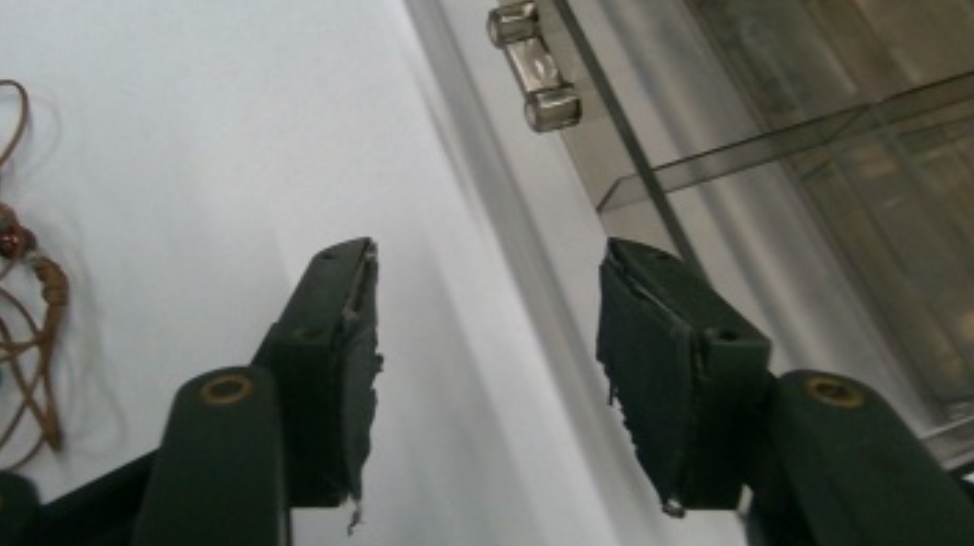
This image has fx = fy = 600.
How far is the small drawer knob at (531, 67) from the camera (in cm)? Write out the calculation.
Physical size ≈ 1.0 cm
Opposite edges: (513, 76), (553, 58)
Apparent size = sqrt((553 - 513)^2 + (76 - 58)^2) = 44 px
Distance = focal length * physical size / apparent size = 600 * 1.0 / 44 = 13.6 cm
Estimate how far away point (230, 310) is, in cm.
15.1
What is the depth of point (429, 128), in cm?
18.1
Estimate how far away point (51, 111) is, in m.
0.164
